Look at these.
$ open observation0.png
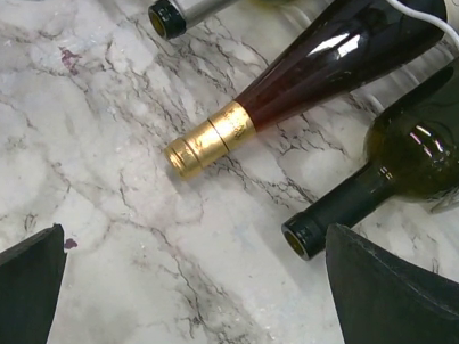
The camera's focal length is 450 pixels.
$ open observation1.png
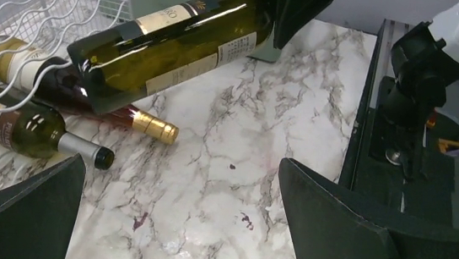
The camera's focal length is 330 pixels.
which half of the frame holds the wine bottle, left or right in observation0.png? right
